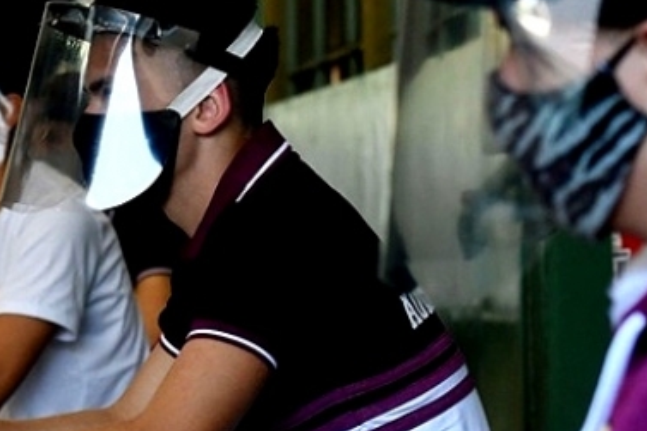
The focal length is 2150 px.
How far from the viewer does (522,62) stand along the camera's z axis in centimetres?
163

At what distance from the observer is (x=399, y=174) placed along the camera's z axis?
6.19 ft

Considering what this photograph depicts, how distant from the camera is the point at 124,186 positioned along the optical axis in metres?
3.14

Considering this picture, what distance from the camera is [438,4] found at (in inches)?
69.7

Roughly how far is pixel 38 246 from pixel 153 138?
0.94m

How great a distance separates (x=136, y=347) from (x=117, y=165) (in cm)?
110

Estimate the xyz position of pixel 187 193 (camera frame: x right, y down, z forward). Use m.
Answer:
(-0.19, -0.03, 3.08)

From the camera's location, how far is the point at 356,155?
22.7ft

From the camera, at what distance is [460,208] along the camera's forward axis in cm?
184

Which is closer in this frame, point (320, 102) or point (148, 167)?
point (148, 167)

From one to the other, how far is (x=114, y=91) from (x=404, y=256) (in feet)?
4.49

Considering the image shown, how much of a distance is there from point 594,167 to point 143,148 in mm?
1588

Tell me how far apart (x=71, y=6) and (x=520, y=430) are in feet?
8.09

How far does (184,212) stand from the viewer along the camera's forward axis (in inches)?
122

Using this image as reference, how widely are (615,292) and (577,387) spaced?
12.1 ft

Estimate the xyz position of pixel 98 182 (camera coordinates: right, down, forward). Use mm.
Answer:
(-335, -49, 3198)

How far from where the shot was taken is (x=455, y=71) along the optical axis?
1840 millimetres

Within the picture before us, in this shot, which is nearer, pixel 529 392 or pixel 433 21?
pixel 433 21

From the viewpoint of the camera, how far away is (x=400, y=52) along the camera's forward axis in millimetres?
1870

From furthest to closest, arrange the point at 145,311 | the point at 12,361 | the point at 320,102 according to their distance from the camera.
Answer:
the point at 320,102 → the point at 145,311 → the point at 12,361

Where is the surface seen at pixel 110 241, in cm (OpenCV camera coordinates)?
(-41, 5, 414)

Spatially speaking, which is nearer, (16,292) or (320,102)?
(16,292)

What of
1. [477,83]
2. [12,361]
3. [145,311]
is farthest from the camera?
[145,311]
